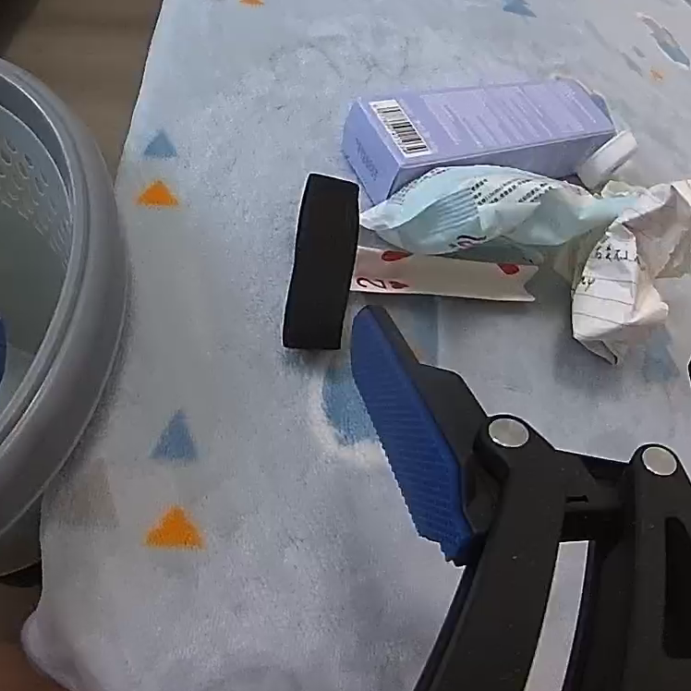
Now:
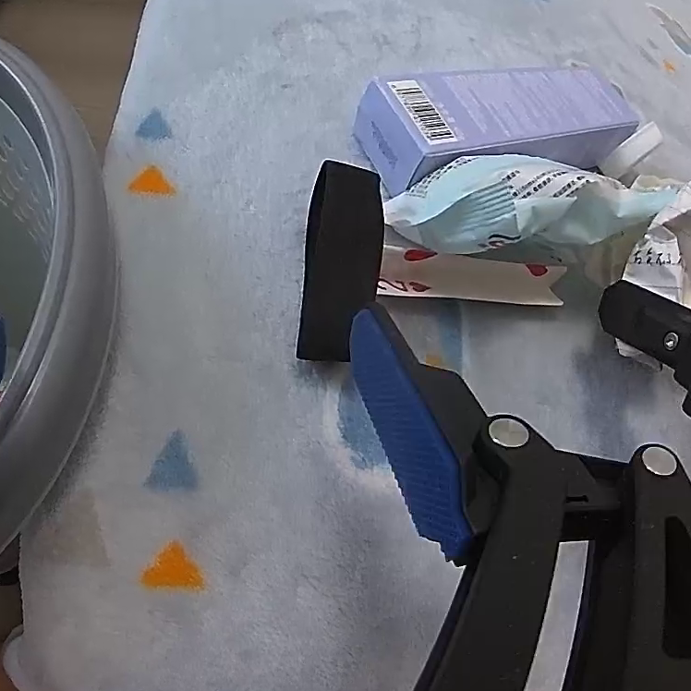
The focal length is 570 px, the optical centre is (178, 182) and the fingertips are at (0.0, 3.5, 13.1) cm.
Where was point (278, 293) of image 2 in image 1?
[269, 291]
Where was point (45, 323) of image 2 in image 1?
[66, 313]
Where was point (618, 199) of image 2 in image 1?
[580, 203]
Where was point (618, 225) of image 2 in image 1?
[582, 227]
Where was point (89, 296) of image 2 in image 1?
[102, 293]
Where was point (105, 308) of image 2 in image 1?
[117, 304]
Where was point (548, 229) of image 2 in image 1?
[513, 231]
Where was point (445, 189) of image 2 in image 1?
[419, 197]
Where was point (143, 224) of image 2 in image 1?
[150, 232]
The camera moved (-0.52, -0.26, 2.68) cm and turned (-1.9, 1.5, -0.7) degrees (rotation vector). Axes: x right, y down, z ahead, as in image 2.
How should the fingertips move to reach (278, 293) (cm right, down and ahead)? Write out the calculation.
In image 1: (269, 291)
Lens distortion: small
With the camera's turn undone = (269, 291) rotated by (1.9, -1.5, 0.7) degrees = (252, 272)
Disparity in x = 252 - 278 = -26 px
Pixels from centre = 252 - 178 = 74 px
Depth = (focal length * move right - pixels from centre * move ahead) / disparity = (570 * (-0.52) - 74 * 2.68) / (-26) = (-296.4 - 198.32) / (-26) = -494.72 / (-26) = 19.0 cm
Right of the camera = (x - centre x) * depth / focal length = (278 - 178) * 19.0 / 570 = 3.3 cm
Down from the camera = (y - centre y) * depth / focal length = (293 - 182) * 19.0 / 570 = 3.7 cm
Offset = (right, down, depth) - fingertips = (3.3, 3.7, 19.0) - (0.0, 3.5, 13.1) = (3.3, 0.2, 5.9) cm
If I closed now, would that point be between the fingertips? no
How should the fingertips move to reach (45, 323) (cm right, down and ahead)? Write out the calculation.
In image 1: (66, 313)
Lens distortion: small
With the camera's turn undone = (66, 313) rotated by (1.9, -1.5, 0.7) degrees = (50, 292)
Disparity in y = 292 - 323 = -31 px
Pixels from centre = 292 - 182 = 110 px
Depth = (focal length * move down - pixels from centre * move ahead) / disparity = (570 * (-0.26) - 110 * 2.68) / (-31) = (-148.2 - 294.8) / (-31) = -443 / (-31) = 14.3 cm
Right of the camera ~ -3.5 cm
Down from the camera ~ 3.7 cm
Offset = (right, down, depth) - fingertips = (-3.5, 3.7, 14.3) - (0.0, 3.5, 13.1) = (-3.5, 0.2, 1.2) cm
If I closed now, would that point be between the fingertips? maybe
